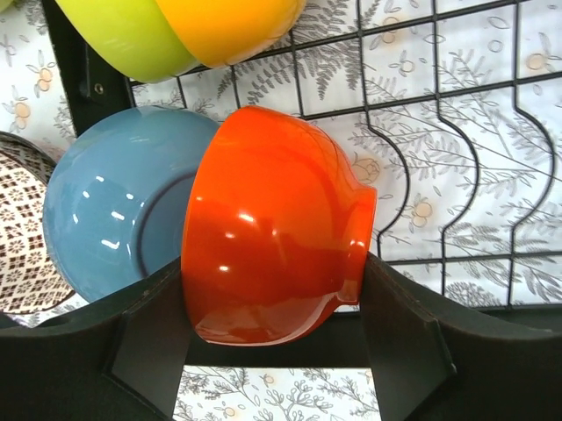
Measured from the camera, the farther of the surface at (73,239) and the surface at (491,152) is the surface at (491,152).
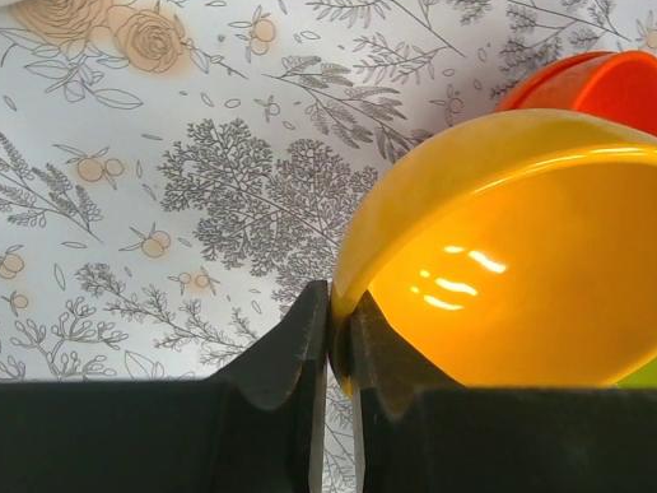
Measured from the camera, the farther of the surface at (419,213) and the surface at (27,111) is the surface at (27,111).
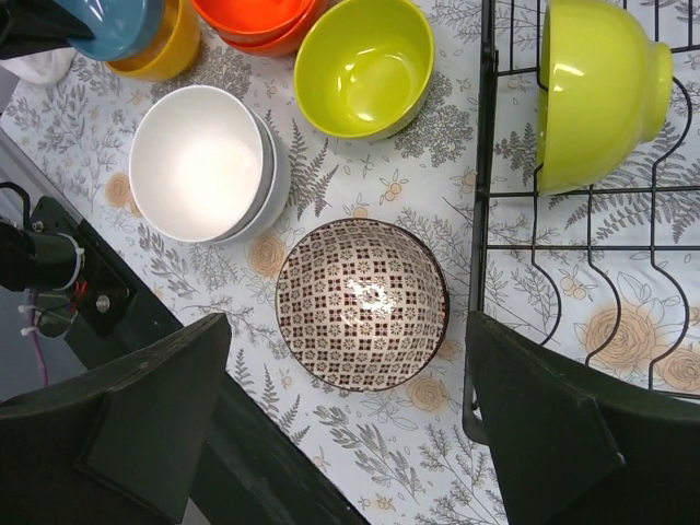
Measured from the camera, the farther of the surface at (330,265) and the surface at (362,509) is the surface at (362,509).
